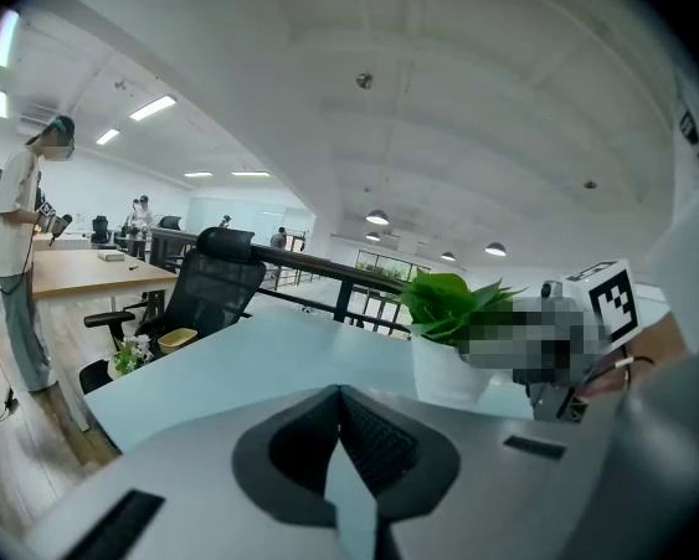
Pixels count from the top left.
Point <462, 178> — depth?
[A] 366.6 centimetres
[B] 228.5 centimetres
[A]
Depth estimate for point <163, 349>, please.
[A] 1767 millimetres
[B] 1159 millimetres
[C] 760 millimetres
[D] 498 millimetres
[D]
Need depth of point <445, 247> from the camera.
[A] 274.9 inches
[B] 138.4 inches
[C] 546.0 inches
[A]
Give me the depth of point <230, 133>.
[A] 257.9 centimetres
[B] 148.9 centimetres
[B]
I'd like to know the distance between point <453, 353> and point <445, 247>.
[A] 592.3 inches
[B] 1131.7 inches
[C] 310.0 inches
[C]
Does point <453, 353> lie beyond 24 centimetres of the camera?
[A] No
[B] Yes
[A]
